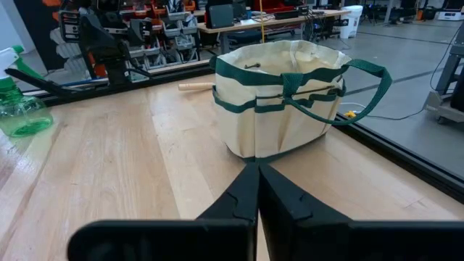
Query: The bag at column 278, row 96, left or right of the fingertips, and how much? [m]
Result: About 0.043 m to the right.
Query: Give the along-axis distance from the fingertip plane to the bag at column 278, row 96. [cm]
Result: Close to 17.8 cm.
